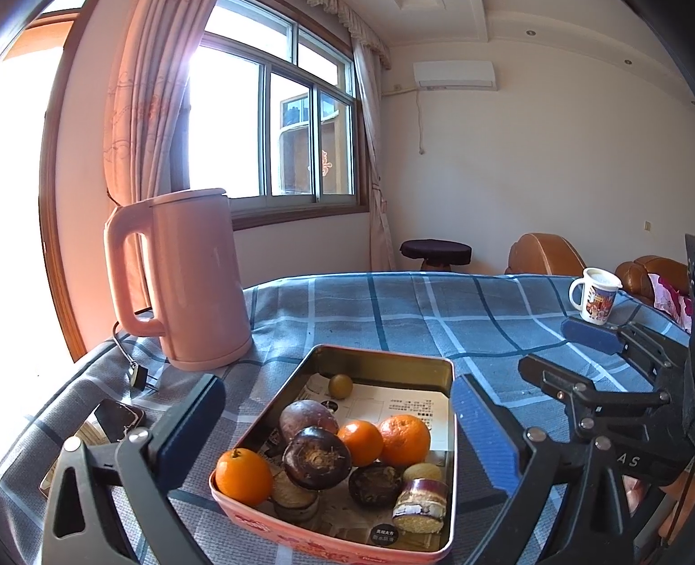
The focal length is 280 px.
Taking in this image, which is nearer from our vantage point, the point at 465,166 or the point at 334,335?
the point at 334,335

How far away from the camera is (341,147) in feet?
7.174

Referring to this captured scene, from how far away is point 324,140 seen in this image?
1949 millimetres

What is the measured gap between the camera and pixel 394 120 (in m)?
2.364

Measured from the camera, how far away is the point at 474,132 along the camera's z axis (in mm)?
2064

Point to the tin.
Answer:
[448, 490]

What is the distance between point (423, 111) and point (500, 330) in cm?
255.2

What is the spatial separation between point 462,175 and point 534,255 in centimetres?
123.9

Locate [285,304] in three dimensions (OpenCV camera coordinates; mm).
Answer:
(-102, 37, 448)

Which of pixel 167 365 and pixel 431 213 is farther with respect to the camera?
pixel 431 213

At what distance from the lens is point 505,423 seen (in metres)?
0.071

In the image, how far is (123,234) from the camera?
22.9cm

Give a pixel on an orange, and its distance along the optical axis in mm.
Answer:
(244, 476), 121 mm

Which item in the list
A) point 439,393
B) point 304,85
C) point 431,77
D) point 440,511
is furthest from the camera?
point 431,77

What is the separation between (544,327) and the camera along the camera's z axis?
0.401 metres

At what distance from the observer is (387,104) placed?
2337mm

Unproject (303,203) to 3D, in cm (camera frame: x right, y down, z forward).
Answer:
(-29.0, -52.8, 177.4)

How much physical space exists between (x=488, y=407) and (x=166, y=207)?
337 mm

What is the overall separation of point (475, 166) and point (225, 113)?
2.074 meters
